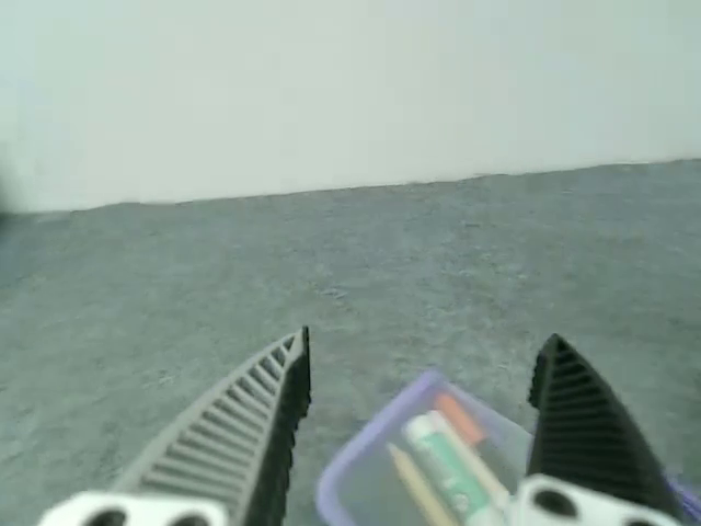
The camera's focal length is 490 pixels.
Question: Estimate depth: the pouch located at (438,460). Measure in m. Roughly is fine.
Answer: About 0.30 meters

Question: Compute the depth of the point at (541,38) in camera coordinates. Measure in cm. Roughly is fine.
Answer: About 51 centimeters

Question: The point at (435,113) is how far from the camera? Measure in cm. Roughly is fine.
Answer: About 54 centimeters

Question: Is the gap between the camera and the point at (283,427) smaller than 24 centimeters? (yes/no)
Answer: Yes

